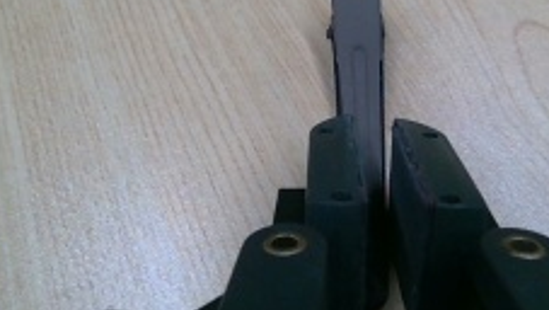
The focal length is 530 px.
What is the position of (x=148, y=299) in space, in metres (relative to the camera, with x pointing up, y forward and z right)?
(-0.029, 0.109, -0.025)

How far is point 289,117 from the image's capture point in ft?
0.412

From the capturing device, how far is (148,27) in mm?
148

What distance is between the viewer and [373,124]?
0.099m

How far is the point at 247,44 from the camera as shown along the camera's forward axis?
0.139 meters

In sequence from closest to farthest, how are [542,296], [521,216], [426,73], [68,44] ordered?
[542,296] < [521,216] < [426,73] < [68,44]

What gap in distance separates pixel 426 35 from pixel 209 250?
0.249 ft

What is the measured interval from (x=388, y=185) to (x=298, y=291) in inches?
1.57

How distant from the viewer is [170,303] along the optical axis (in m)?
0.108

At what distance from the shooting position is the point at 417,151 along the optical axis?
0.280 feet

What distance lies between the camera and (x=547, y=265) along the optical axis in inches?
2.48

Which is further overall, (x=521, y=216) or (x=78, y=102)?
(x=78, y=102)

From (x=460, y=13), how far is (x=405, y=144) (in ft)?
0.208

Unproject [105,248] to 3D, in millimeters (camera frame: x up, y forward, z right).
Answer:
(-20, 117, -36)

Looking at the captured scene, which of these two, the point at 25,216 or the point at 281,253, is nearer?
the point at 281,253

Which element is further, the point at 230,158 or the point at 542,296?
the point at 230,158

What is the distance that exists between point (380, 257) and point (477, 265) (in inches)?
0.95

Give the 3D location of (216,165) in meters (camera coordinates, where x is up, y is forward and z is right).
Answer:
(-0.002, 0.122, -0.013)

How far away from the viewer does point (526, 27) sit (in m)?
0.128

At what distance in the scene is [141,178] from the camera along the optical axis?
4.88 inches

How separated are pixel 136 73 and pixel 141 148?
23 millimetres

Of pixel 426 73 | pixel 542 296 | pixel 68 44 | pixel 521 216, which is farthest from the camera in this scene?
pixel 68 44

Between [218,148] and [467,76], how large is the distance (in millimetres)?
62
